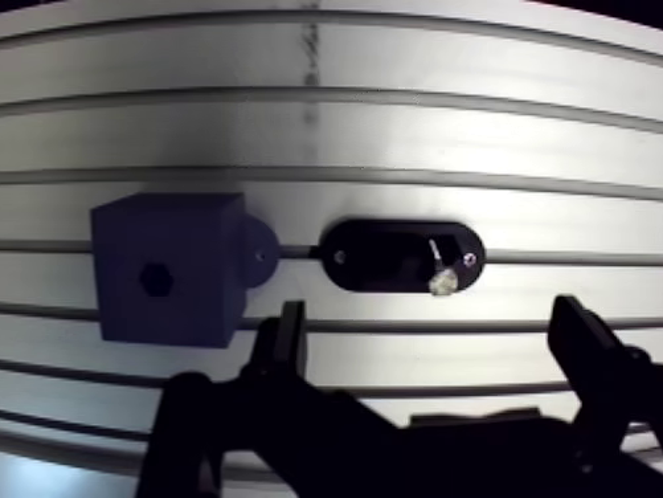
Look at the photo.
Operator: is the black oval holder over 0.07 metres wide
(Y/N)
Robot: N
Operator: The black oval holder and the blue block: which is further from the camera?
Robot: The black oval holder, it's more distant.
Operator: what length is the black oval holder
Robot: around 0.109 metres
